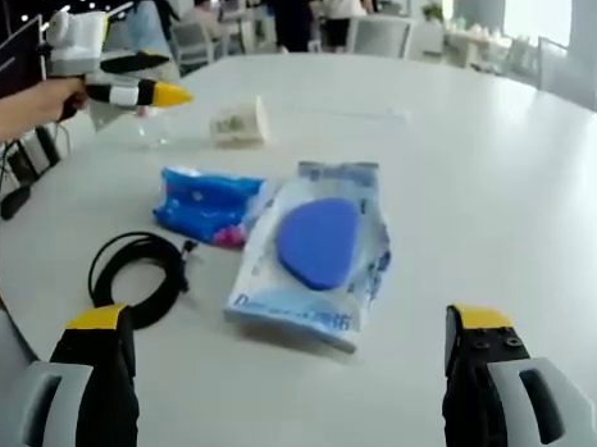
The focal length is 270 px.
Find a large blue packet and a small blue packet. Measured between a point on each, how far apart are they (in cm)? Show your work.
Large blue packet: at (287, 308), depth ≈ 19.3 cm
Small blue packet: at (206, 204), depth ≈ 29.4 cm
Offset in the image plane ≈ 11.6 cm
Depth offset = 29.4 - 19.3 = 10.1 cm
Straight-line distance = sqrt(offset in the image plane^2 + depth offset^2) = sqrt(11.6^2 + 10.1^2) = 15.4 cm
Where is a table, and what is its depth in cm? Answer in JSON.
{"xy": [511, 182], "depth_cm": 29.6}
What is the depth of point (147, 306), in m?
0.20
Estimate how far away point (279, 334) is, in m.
0.19
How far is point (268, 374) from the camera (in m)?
0.16
